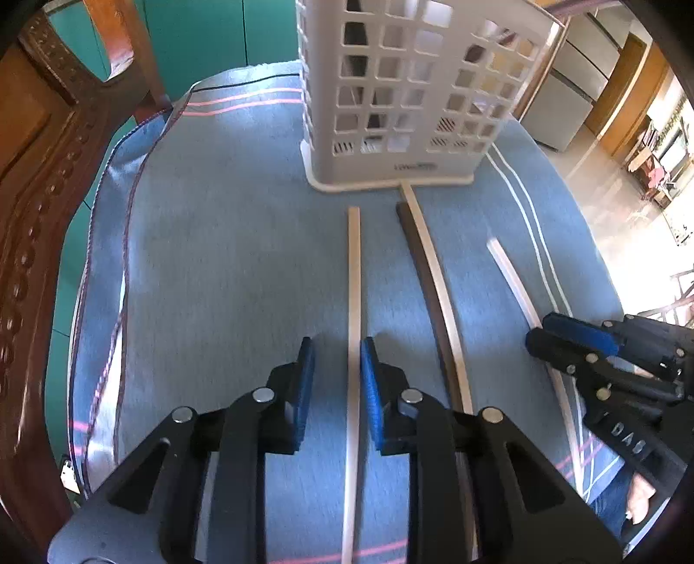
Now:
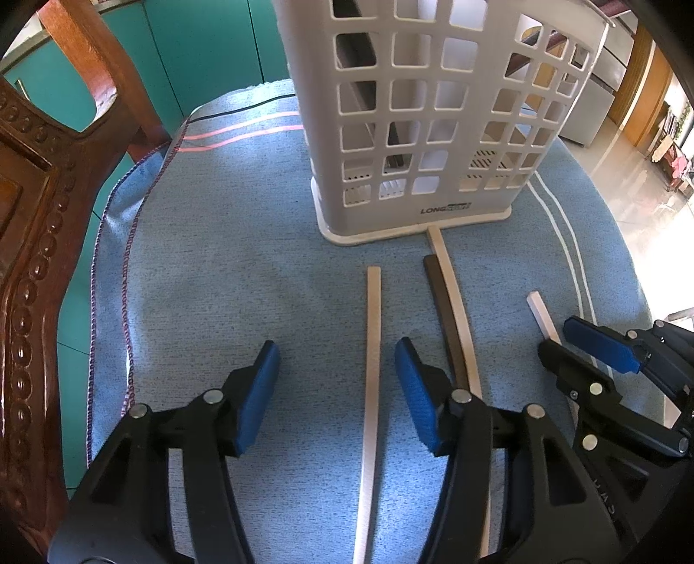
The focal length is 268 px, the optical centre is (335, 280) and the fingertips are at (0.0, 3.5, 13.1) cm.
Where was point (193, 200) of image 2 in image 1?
[195, 153]
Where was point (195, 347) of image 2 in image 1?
[192, 270]
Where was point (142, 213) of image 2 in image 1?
[148, 160]
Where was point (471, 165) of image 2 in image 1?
[437, 129]
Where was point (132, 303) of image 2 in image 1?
[134, 233]
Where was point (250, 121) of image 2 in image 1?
[250, 93]
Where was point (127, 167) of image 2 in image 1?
[132, 126]
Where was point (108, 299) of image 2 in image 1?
[105, 238]
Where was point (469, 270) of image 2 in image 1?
[436, 217]
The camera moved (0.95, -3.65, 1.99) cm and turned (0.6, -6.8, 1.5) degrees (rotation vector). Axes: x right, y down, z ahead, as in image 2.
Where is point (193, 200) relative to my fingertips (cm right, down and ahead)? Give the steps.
Same point in image 1: (195, 153)
Lens distortion: too large to triangulate
Estimated depth ≈ 15.4 cm
Right of the camera ≈ -9.4 cm
Down from the camera ≈ -5.3 cm
Offset = (right, down, depth) - fingertips = (-9.4, -5.3, 15.4) - (0.0, 3.5, 13.1) = (-9.4, -8.8, 2.3) cm
Between the fingers? no
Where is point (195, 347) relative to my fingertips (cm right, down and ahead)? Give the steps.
Same point in image 1: (192, 270)
Lens distortion: too large to triangulate
Estimated depth ≈ 12.0 cm
Right of the camera ≈ -7.1 cm
Down from the camera ≈ 3.4 cm
Offset = (right, down, depth) - fingertips = (-7.1, 3.4, 12.0) - (0.0, 3.5, 13.1) = (-7.1, -0.1, -1.1) cm
Between the fingers? no
